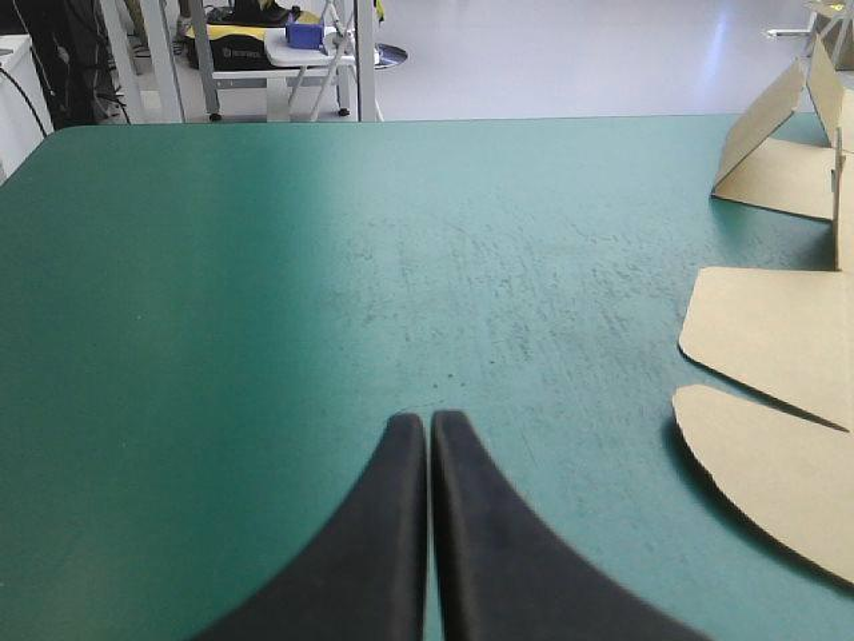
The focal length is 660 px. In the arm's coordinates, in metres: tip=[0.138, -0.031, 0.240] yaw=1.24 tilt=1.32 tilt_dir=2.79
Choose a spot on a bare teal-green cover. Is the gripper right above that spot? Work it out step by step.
Bare teal-green cover: at (267, 267)
Spot straight below the gripper: below the picture
Offset right in the picture: about -0.103 m
Offset up in the picture: about 0.347 m
Picture right, in the arm's axes = (cos(yaw), sin(yaw)) = (cos(1.24), sin(1.24)) = (0.325, 0.946)
Picture up, in the arm's axes = (-sin(yaw), cos(yaw)) = (-0.946, 0.325)
Move = offset right * picture right + offset up * picture up = -0.103 * (0.325, 0.946) + 0.347 * (-0.946, 0.325) = (-0.362, 0.015) m
New position = tip + move = (0.138, -0.031) + (-0.362, 0.015) = (-0.224, -0.016) m
Length of the move = sqrt((-0.362)^2 + 0.015^2) = 0.362 m
Lined up (within 0.02 m)? 0.362 >= 0.02, so no
